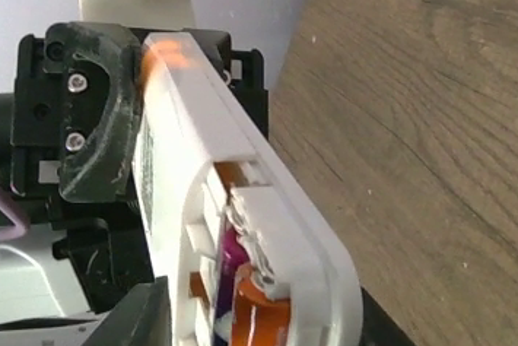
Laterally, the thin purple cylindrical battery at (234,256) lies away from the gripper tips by 0.4 cm left.
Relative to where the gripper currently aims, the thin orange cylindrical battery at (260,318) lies 0.0 cm left and 1.6 cm up.
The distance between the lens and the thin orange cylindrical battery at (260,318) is 7.4 cm.
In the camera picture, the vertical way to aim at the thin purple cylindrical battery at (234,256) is up.
